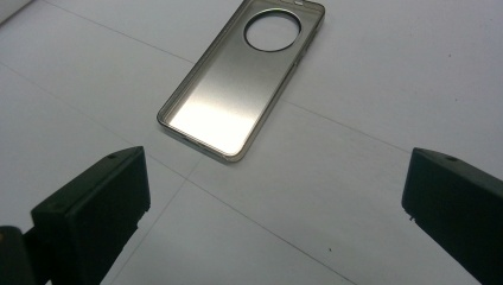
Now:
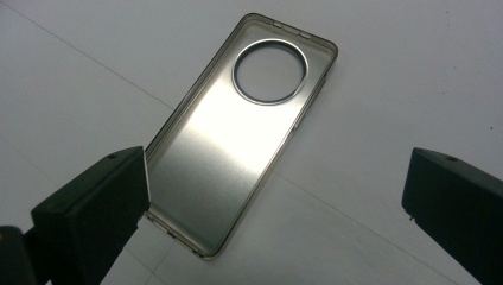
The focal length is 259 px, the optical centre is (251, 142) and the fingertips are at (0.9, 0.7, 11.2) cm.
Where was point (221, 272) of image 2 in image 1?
[243, 172]
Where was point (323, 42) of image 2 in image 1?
[313, 6]
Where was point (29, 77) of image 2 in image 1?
[74, 53]
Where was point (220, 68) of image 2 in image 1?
[232, 31]
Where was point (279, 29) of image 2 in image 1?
[278, 1]
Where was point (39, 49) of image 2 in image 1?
[82, 32]
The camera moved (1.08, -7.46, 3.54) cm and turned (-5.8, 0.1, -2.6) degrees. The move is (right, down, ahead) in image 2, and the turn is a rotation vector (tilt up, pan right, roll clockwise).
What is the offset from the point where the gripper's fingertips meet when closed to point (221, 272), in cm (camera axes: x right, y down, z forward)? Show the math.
Same point in image 1: (243, 172)
Lens distortion: small
Corrected for the turn = (243, 172) rotated by (5.8, -0.1, 2.6) degrees = (242, 145)
Shift in y = 145 - 272 = -127 px
Pixels from centre = 145 - 142 = 3 px
Depth = (focal length * move down - pixels from centre * move ahead) / shift = (259 * (-7.46) - 3 * 3.54) / (-127) = (-1932.14 - 10.62) / (-127) = -1942.76 / (-127) = 15.3 cm
Right of the camera = (x - centre x) * depth / focal length = (221 - 251) * 15.3 / 259 = -1.8 cm
Down from the camera = (y - centre y) * depth / focal length = (272 - 142) * 15.3 / 259 = 7.7 cm
Offset = (right, down, depth) - fingertips = (-1.8, 7.7, 15.3) - (0.9, 0.7, 11.2) = (-2.7, 7.0, 4.1) cm
Would closing now pinch that exact spot? no
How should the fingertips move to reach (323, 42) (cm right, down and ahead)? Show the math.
Same point in image 1: (313, 6)
Lens distortion: small
Corrected for the turn = (313, 6) rotated by (5.8, -0.1, 2.6) degrees = (323, -26)
Shift in y = -26 - 42 = -68 px
Pixels from centre = -26 - 142 = -168 px
Depth = (focal length * move down - pixels from centre * move ahead) / shift = (259 * (-7.46) - (-168) * 3.54) / (-68) = (-1932.14 - (-594.72)) / (-68) = -1337.42 / (-68) = 19.7 cm
Right of the camera = (x - centre x) * depth / focal length = (323 - 251) * 19.7 / 259 = 5.5 cm
Down from the camera = (y - centre y) * depth / focal length = (42 - 142) * 19.7 / 259 = -7.6 cm
Offset = (right, down, depth) - fingertips = (5.5, -7.6, 19.7) - (0.9, 0.7, 11.2) = (4.6, -8.3, 8.5) cm
Would closing now pinch that exact spot? no
